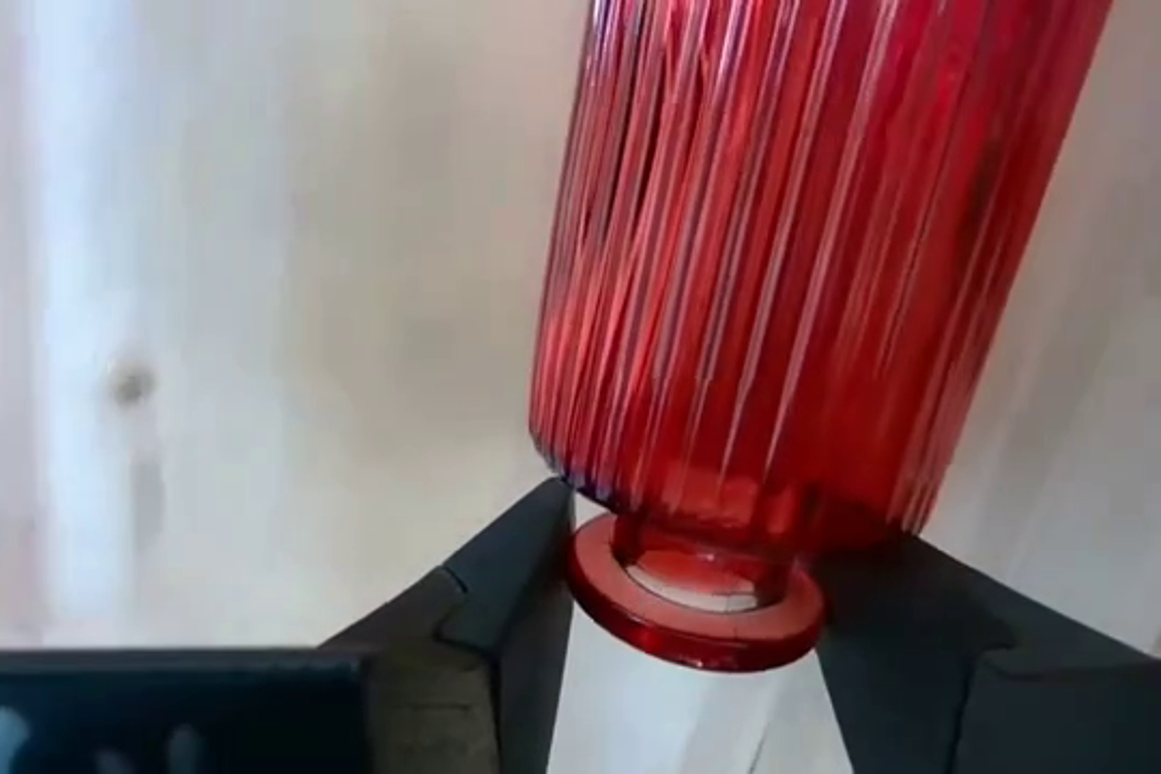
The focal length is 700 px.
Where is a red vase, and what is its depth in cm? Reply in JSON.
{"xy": [803, 280], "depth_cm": 6.8}
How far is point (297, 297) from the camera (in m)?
0.117
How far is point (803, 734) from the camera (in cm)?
13.7
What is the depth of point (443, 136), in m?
0.108
